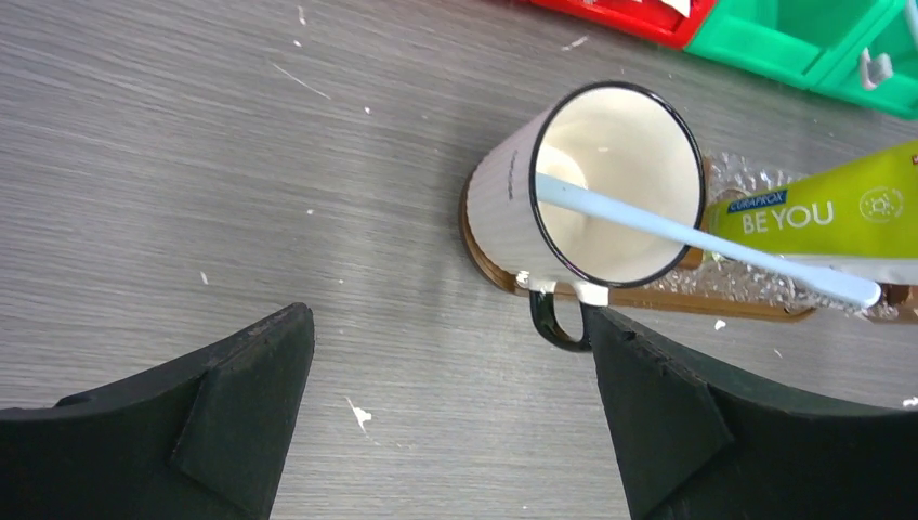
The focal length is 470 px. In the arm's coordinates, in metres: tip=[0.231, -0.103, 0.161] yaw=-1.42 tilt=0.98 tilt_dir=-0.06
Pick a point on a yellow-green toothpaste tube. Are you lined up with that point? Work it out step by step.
Yellow-green toothpaste tube: at (823, 211)
Going straight down, the gripper lands at: (381, 309)
Error right in the image ≈ 0.169 m
Error up in the image ≈ 0.044 m
Image right, in the arm's axes = (cos(yaw), sin(yaw)) = (cos(-1.42), sin(-1.42)) = (0.150, -0.989)
Image up, in the arm's axes = (-sin(yaw), cos(yaw)) = (0.989, 0.150)
Move = error right × image right + error up × image up = 0.169 × (0.150, -0.989) + 0.044 × (0.989, 0.150) = (0.069, -0.161) m
Goal = tip + move = (0.231, -0.103) + (0.069, -0.161) = (0.300, -0.264) m
Length of the move = √(0.069² + (-0.161)²) = 0.175 m
Lined up (within 0.02 m)? 0.175 ≥ 0.02, so no
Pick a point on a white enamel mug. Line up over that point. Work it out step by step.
White enamel mug: at (503, 206)
Going straight down, the gripper lands at: (381, 309)
Error right in the image ≈ 0.042 m
Error up in the image ≈ 0.049 m
Image right, in the arm's axes = (cos(yaw), sin(yaw)) = (cos(-1.42), sin(-1.42)) = (0.150, -0.989)
Image up, in the arm's axes = (-sin(yaw), cos(yaw)) = (0.989, 0.150)
Move = error right × image right + error up × image up = 0.042 × (0.150, -0.989) + 0.049 × (0.989, 0.150) = (0.055, -0.034) m
Goal = tip + move = (0.231, -0.103) + (0.055, -0.034) = (0.286, -0.137) m
Length of the move = √(0.055² + (-0.034)²) = 0.065 m
Lined up before moving (within 0.02 m)? 0.065 ≥ 0.02, so no
